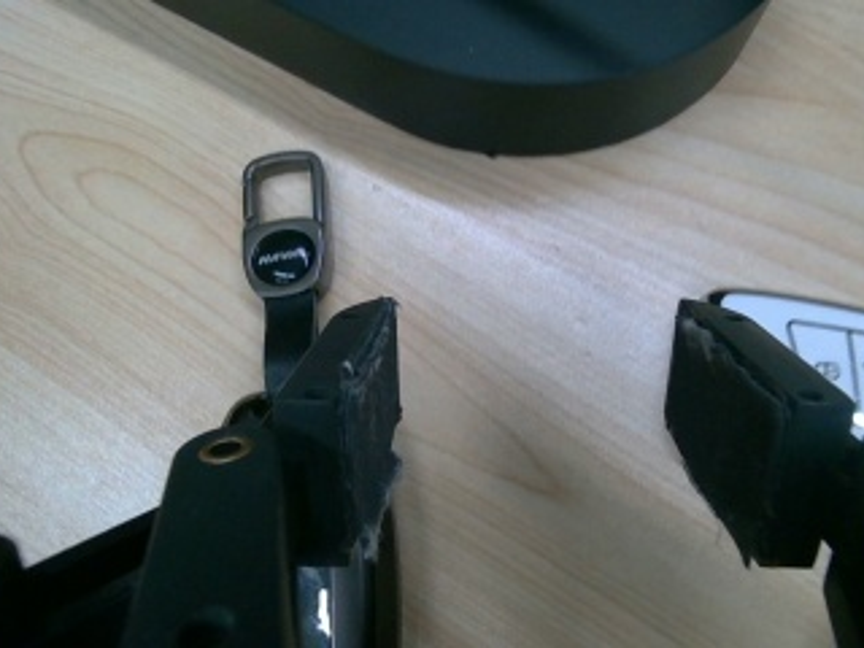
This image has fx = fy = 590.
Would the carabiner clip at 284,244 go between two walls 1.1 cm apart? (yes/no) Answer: No.
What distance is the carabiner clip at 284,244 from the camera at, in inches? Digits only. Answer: 5.7
